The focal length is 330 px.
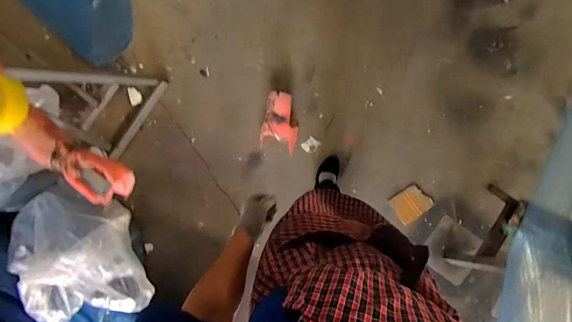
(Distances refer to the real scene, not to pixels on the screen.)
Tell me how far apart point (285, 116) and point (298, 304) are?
44.75 inches

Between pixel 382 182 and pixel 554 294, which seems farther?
pixel 382 182

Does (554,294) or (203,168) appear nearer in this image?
(554,294)

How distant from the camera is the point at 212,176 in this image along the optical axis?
4.878ft

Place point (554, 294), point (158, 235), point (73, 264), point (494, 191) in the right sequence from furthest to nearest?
point (158, 235)
point (494, 191)
point (73, 264)
point (554, 294)

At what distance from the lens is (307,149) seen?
143.7 centimetres

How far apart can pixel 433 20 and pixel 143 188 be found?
1.494 m

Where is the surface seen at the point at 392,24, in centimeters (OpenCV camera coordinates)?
(47.5, -60.4, 144.0)

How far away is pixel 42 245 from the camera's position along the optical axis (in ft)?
3.715

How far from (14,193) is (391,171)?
4.875ft

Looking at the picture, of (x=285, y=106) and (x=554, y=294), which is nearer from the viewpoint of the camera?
(x=554, y=294)

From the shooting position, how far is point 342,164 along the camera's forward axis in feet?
4.687

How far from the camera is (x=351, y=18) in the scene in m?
1.398

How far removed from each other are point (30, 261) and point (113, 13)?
3.557 feet

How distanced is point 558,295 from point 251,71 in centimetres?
125.0

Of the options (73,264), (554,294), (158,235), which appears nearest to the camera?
(554,294)

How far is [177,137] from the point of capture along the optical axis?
1.493 m

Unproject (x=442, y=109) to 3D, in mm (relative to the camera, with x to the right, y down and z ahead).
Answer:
(671, -219, 1383)

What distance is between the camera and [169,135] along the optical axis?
1501mm

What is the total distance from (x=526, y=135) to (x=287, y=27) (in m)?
1.126

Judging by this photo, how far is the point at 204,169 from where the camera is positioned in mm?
1488

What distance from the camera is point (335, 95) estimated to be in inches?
55.90

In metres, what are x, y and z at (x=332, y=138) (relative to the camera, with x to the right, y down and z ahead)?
(0.206, -0.097, 1.431)
